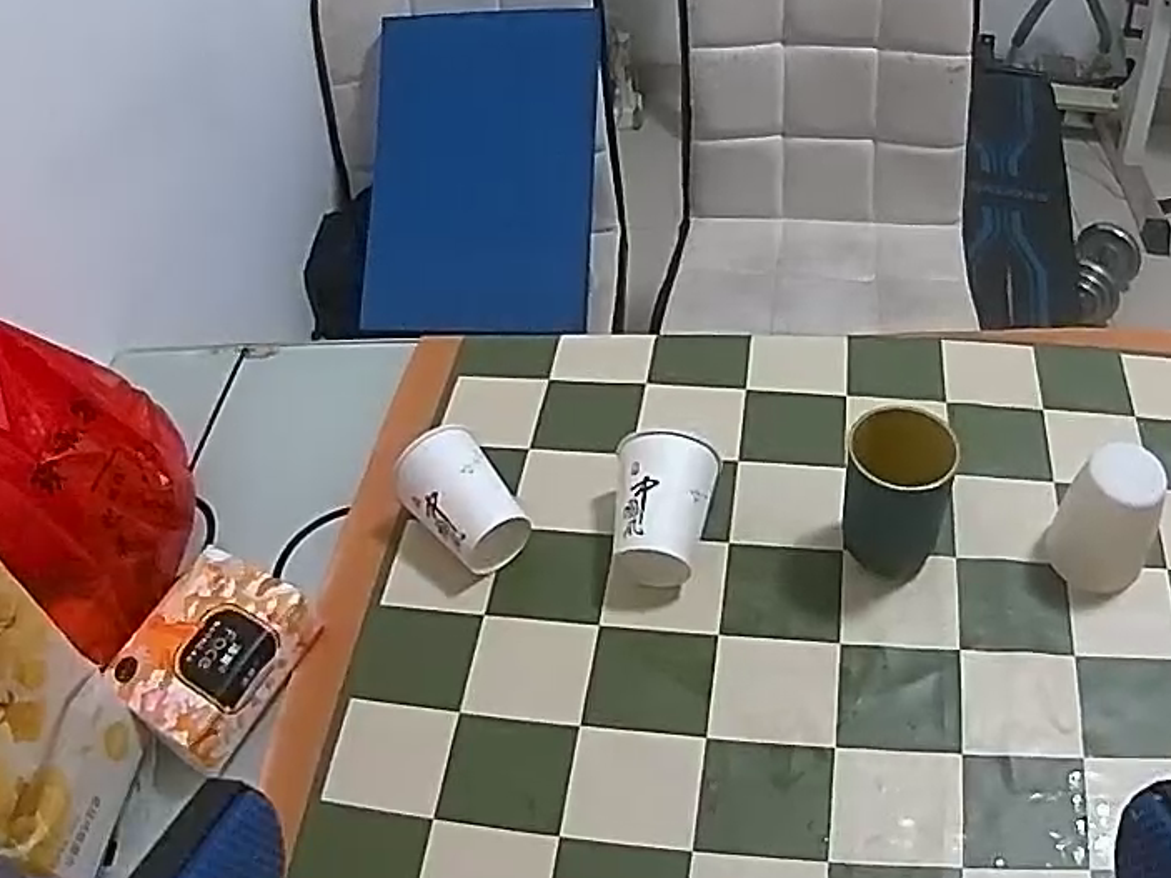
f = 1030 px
Imagine wiping the image blank with a sideways stroke beginning at the right border. Does the dark green cup @ column 898, row 488 vanish ahead of the centre point?
Answer: Yes
Does the dark green cup @ column 898, row 488 sit sideways between the plain white cup @ column 1105, row 518 and the image's left edge?
Answer: Yes
Taking min over x of the image's centre point and the small orange box @ column 222, row 648, which would be picked, the object or the centre?
Answer: The object
Compared with the right side of the image, does the left side show less or more of the plain white cup @ column 1105, row 518?
Answer: Less
